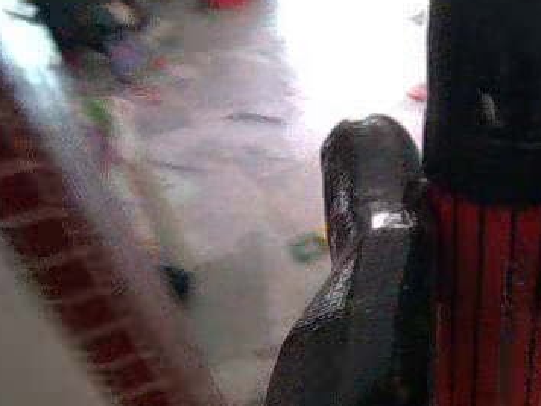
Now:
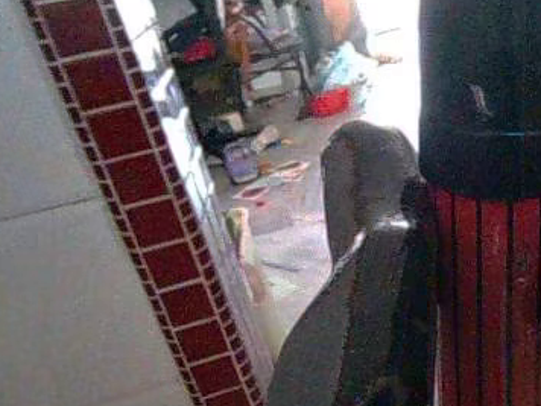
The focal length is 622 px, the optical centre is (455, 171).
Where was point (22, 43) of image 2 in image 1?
out of view
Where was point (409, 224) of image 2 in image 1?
on the gripper
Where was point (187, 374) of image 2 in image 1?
[41, 280]
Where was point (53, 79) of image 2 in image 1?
out of view
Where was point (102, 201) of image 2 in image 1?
out of view
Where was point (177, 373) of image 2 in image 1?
[27, 279]
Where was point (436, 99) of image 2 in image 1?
on the gripper
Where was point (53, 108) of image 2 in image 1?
out of view
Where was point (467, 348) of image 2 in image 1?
on the gripper
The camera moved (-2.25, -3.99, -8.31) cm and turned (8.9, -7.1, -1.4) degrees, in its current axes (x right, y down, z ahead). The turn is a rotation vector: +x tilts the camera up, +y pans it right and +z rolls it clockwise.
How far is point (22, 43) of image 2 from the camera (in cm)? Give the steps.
Match in image 1: out of view, so can't triangulate
Depth ≈ 53.1 cm
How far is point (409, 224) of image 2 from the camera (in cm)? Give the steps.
Match in image 1: it moves with the camera, so can't triangulate
Depth ≈ 8.3 cm
